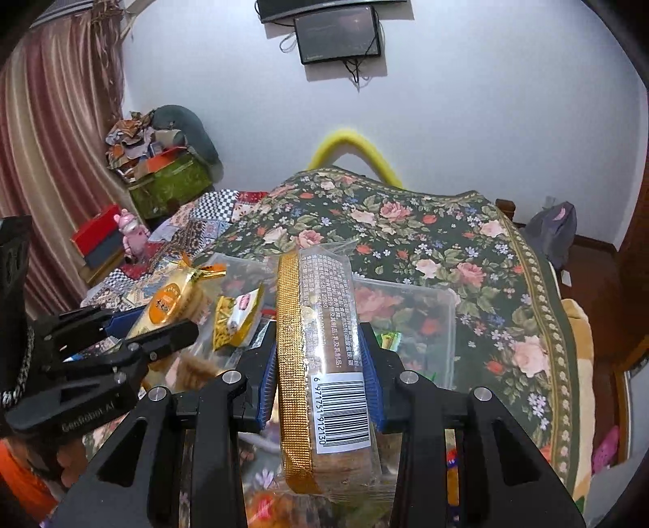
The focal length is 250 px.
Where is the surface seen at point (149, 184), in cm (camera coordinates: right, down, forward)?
(-102.7, -52.2, 121.5)

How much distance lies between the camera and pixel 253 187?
1596mm

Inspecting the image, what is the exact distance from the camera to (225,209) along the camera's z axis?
89.1 centimetres

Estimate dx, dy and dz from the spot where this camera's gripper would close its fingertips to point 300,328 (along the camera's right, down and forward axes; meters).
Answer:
(-0.008, -0.012, -0.028)

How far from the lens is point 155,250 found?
842 millimetres

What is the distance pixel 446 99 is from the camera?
0.888 metres

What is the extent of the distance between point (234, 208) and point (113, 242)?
0.604 metres

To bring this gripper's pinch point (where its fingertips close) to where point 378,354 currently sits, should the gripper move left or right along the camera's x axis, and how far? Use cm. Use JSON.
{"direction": "right", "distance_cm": 2.2}

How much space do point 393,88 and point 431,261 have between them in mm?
1062

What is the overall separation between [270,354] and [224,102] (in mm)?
1638

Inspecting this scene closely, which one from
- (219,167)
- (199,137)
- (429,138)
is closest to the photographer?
(429,138)

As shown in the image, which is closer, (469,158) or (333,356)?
(333,356)

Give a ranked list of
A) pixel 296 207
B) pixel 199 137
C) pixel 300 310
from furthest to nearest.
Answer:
pixel 199 137, pixel 296 207, pixel 300 310

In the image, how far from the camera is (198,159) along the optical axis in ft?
4.691

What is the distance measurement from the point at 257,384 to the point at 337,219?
39.5 centimetres

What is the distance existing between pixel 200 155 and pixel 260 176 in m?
0.437

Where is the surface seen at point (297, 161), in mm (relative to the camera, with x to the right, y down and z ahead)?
(-118, -644, 1388)

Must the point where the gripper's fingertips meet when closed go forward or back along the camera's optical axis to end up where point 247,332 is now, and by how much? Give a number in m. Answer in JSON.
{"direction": "forward", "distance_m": 0.099}

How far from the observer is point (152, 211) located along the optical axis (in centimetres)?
135.7

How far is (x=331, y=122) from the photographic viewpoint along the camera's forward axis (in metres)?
1.173

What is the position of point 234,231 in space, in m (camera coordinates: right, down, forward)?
(-0.175, -0.081, 0.507)

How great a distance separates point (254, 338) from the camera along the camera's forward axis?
0.792 ft

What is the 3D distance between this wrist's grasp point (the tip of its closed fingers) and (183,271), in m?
0.103

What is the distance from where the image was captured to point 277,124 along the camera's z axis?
125.2 centimetres

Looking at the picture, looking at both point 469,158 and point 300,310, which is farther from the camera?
point 469,158

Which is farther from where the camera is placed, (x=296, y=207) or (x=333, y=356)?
(x=296, y=207)

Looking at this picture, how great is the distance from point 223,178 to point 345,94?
3.347 ft
